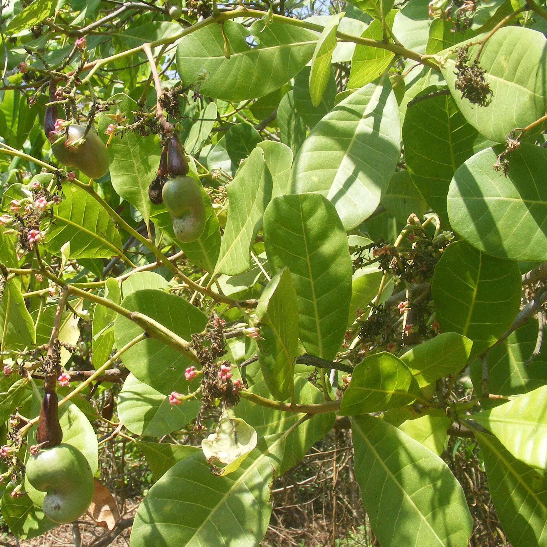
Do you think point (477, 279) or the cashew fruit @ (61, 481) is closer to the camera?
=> the cashew fruit @ (61, 481)
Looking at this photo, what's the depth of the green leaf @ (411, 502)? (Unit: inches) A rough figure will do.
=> ~16 in
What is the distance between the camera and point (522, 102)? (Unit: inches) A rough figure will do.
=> ~16 in
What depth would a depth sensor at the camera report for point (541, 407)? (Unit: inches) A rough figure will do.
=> ~16 in
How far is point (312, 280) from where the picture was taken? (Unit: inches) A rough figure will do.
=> ~17 in
